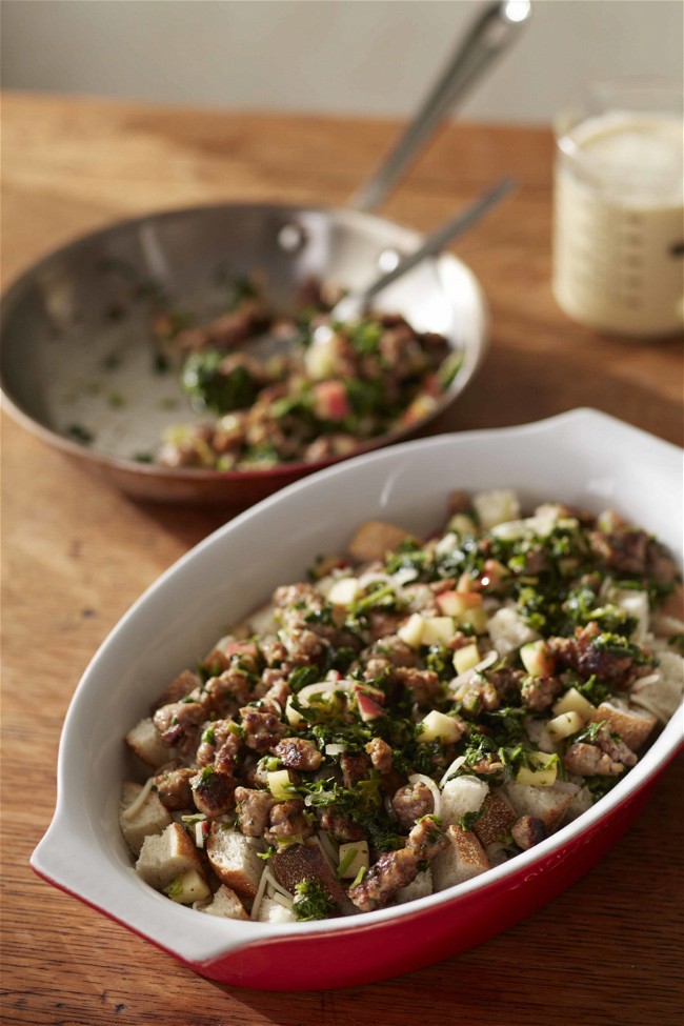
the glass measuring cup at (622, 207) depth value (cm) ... 87
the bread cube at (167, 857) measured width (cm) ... 2
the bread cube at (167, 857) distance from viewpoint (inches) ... 24
